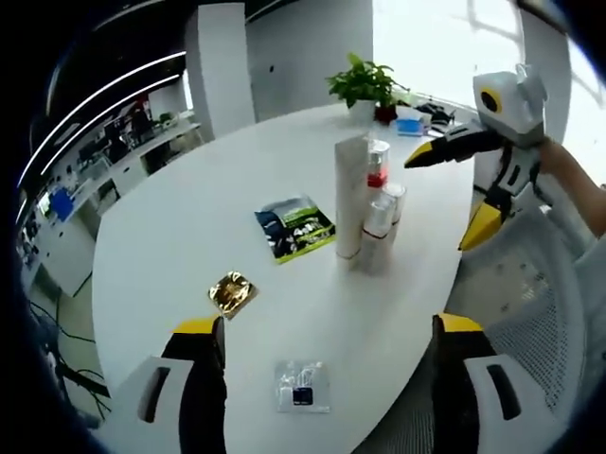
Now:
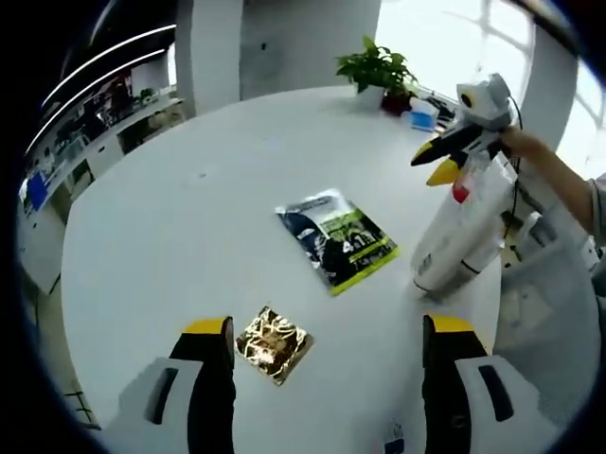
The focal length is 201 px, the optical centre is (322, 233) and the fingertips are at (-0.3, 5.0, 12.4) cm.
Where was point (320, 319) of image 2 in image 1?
[267, 279]
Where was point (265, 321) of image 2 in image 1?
[228, 278]
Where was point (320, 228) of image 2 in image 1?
[281, 220]
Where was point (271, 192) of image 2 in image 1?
[253, 198]
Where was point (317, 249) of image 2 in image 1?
[275, 234]
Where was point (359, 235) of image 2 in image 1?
[309, 224]
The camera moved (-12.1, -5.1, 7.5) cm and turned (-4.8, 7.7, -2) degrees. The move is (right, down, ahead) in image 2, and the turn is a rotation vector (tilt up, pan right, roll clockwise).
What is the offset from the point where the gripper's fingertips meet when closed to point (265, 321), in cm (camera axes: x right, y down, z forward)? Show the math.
Same point in image 1: (228, 278)
Lens distortion: too large to triangulate
Depth ≈ 19.1 cm
Right of the camera ≈ -6.0 cm
Down from the camera ≈ 9.2 cm
Offset = (right, down, depth) - fingertips = (-6.0, 9.2, 19.1) - (-0.3, 5.0, 12.4) = (-5.7, 4.2, 6.7) cm
If I closed now, would that point be between the fingertips? no
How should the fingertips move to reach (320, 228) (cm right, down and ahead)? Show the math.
Same point in image 1: (281, 220)
Lens distortion: small
Corrected for the turn = (281, 220) rotated by (4.8, -7.7, 2) degrees = (252, 200)
Shift in x = 252 - 320 = -68 px
Pixels from centre = 252 - 322 = -70 px
Depth = (focal length · move right - pixels from centre · move ahead) / shift = (201 · (-12.1) - (-70) · 7.5) / (-68) = (-2432.1 - (-525)) / (-68) = -1907.1 / (-68) = 28.0 cm
Right of the camera = (x - centre x) · depth / focal length = (320 - 322) · 28.0 / 201 = -0.3 cm
Down from the camera = (y - centre y) · depth / focal length = (228 - 233) · 28.0 / 201 = -0.7 cm
Offset = (right, down, depth) - fingertips = (-0.3, -0.7, 28.0) - (-0.3, 5.0, 12.4) = (0.0, -5.7, 15.6) cm
If I closed now, would that point be between the fingertips? no
